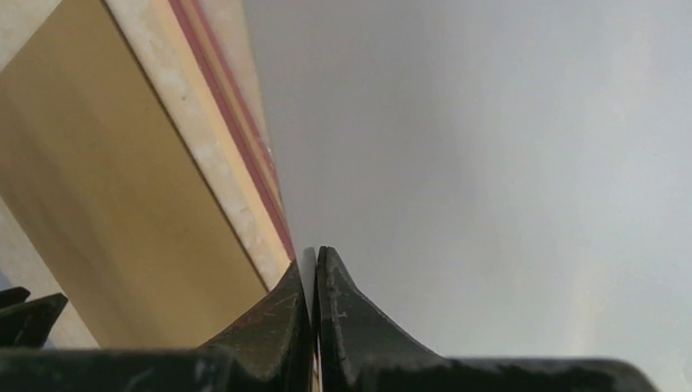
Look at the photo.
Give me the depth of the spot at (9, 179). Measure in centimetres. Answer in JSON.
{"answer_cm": 50.2}
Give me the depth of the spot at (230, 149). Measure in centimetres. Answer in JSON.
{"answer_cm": 32.2}
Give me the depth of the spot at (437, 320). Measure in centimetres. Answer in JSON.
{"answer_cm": 31.9}
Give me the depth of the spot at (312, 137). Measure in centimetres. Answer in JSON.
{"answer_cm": 30.6}
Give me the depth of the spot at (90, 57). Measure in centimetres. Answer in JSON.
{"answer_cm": 36.8}
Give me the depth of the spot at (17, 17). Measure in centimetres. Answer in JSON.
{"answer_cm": 39.0}
